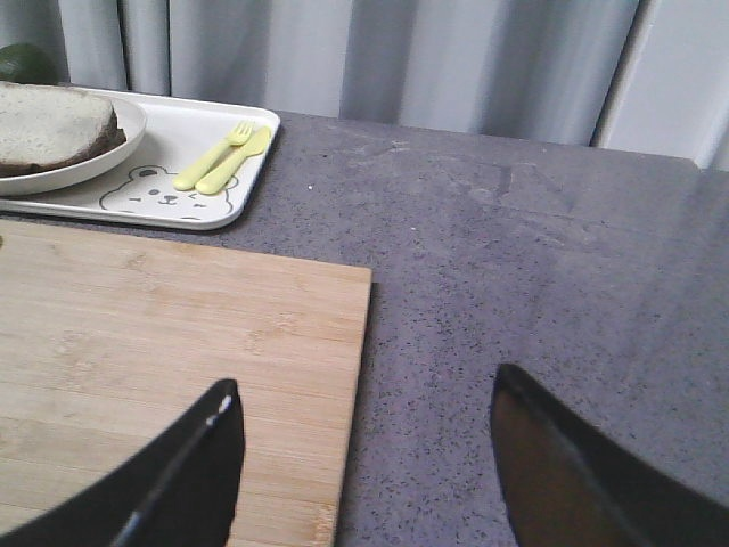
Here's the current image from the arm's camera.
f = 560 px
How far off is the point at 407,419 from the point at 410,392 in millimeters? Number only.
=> 22
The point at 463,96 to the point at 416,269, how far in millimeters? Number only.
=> 336
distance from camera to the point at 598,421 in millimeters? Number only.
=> 353
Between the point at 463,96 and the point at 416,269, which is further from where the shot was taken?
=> point at 463,96
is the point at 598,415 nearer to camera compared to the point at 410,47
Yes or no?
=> yes
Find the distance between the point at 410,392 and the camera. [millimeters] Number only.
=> 358
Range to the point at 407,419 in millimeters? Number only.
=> 340
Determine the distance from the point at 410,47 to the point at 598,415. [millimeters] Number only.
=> 497
